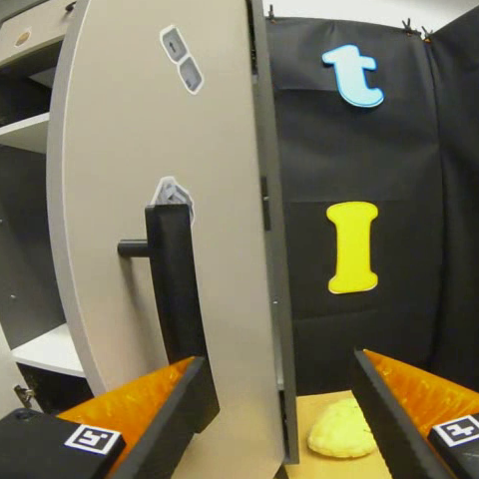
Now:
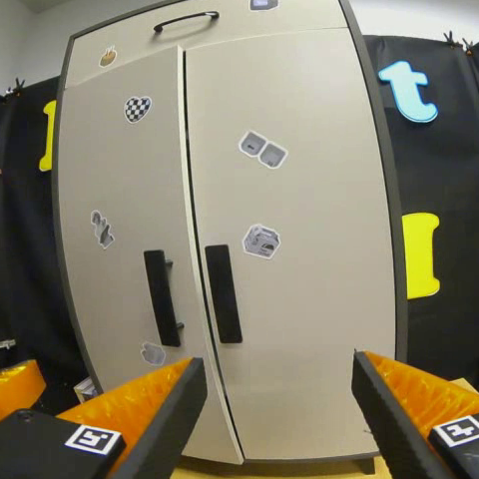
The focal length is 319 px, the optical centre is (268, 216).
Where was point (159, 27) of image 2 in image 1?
[70, 6]
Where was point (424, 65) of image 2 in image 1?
[375, 50]
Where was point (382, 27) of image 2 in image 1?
[335, 12]
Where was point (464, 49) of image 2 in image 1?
[422, 37]
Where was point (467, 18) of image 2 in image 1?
[432, 8]
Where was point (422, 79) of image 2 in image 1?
[370, 63]
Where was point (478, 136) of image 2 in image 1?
[429, 124]
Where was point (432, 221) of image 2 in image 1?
[371, 211]
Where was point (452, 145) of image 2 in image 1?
[398, 132]
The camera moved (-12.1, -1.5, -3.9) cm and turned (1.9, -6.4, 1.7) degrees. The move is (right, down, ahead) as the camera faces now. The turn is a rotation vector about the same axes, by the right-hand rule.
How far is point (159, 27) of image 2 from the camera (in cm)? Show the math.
Match in image 1: (70, 6)
Lens distortion: too large to triangulate
Depth ~ 44.4 cm
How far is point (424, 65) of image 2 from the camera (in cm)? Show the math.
Match in image 1: (375, 50)
Lens distortion: too large to triangulate
Depth ~ 100.9 cm
